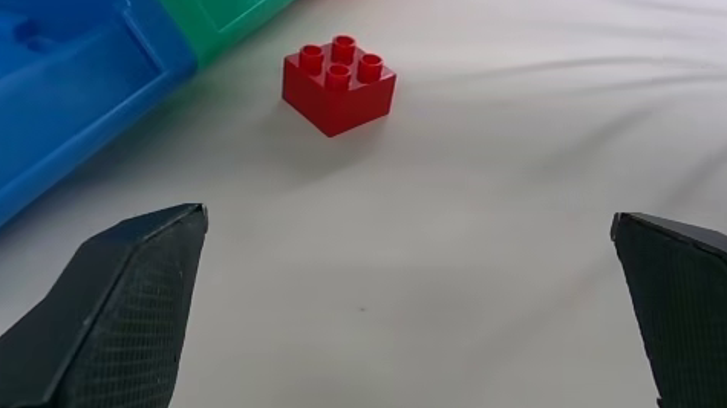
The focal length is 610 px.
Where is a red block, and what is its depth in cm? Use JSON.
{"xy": [340, 84], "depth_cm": 21.2}
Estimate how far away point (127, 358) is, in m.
0.070
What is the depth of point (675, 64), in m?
0.294
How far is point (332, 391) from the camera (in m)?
0.144
